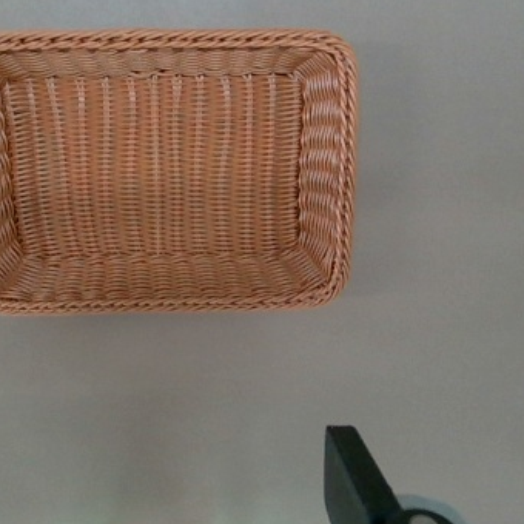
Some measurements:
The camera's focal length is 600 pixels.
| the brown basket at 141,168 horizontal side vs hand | Left |
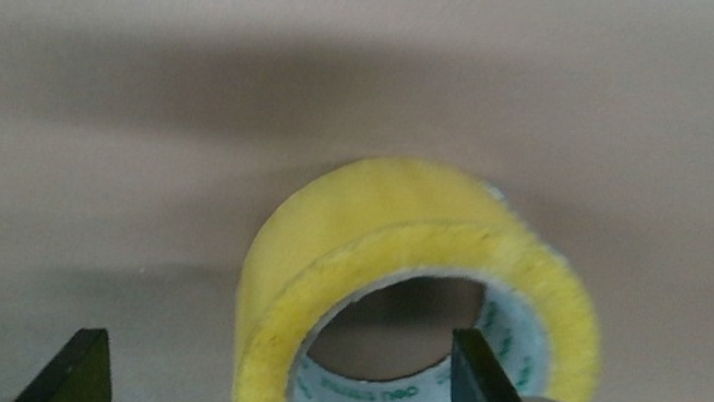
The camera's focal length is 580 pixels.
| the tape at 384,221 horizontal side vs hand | Right |
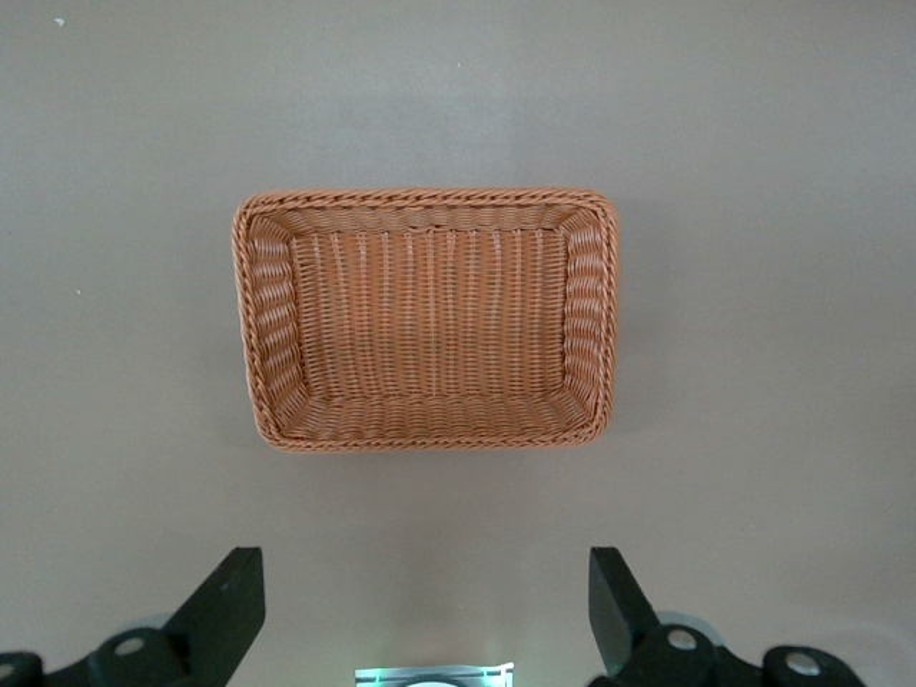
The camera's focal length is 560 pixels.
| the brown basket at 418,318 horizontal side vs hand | Left |
